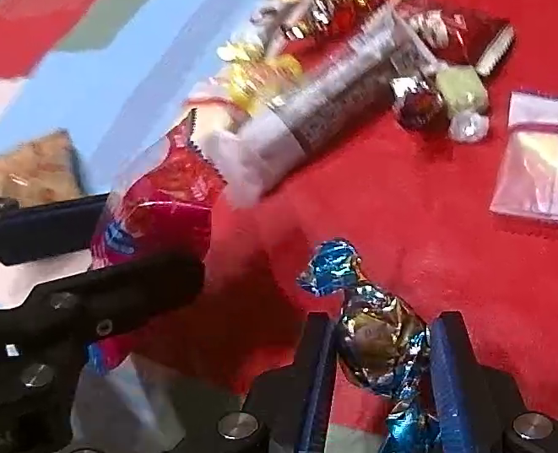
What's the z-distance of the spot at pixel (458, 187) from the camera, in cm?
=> approx. 18.4 cm
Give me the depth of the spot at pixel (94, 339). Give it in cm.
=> approx. 12.4 cm
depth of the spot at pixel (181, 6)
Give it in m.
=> approx. 0.334 m
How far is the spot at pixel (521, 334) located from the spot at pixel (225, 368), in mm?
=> approx. 100 mm
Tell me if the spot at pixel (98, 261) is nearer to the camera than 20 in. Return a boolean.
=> true
